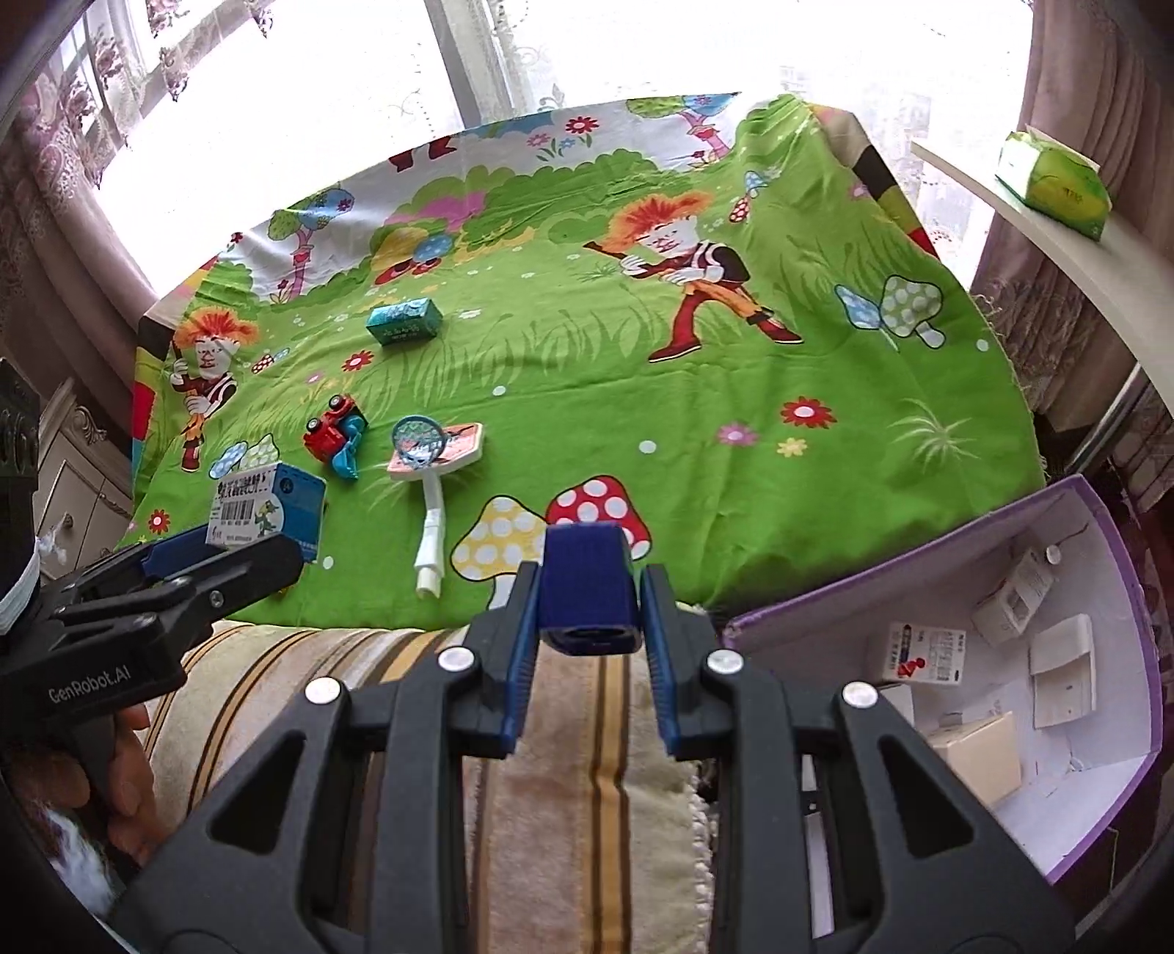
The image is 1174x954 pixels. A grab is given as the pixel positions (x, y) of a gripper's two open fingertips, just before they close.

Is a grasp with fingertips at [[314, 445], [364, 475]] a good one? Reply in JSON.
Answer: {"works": true}

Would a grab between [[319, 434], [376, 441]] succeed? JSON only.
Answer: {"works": true}

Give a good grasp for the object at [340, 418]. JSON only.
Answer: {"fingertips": [[313, 483], [380, 400]]}

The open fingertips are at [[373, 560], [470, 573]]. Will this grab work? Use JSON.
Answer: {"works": false, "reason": "off_balance"}

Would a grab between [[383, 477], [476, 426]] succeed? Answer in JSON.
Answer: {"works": true}

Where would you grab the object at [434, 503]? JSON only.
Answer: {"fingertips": [[411, 506], [470, 419]]}

